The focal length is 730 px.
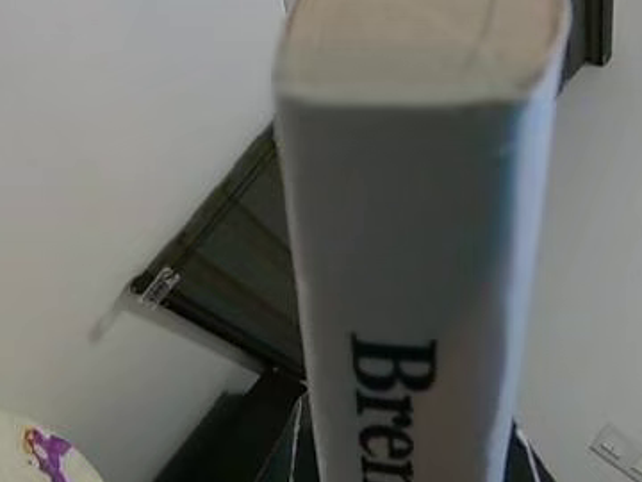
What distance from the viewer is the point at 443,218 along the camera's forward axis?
0.045m

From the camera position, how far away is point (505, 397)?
0.183 ft

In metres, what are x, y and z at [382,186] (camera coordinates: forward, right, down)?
(0.045, 0.004, -0.003)

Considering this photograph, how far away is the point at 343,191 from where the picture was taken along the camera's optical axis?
0.045 m

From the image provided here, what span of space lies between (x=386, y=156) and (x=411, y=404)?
0.020 meters

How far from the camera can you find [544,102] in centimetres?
4.3

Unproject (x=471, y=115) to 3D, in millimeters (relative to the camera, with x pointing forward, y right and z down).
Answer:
(42, 9, -7)

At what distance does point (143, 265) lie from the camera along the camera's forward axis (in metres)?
1.166

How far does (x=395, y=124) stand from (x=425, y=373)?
1.9 cm

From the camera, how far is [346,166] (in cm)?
4.5

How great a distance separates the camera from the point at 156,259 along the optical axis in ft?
3.881

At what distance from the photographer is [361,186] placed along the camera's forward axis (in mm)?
45

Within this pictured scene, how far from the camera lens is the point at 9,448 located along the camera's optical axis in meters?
1.058

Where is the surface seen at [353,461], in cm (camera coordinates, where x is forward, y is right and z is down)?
(5.7, 0.3, 1.7)
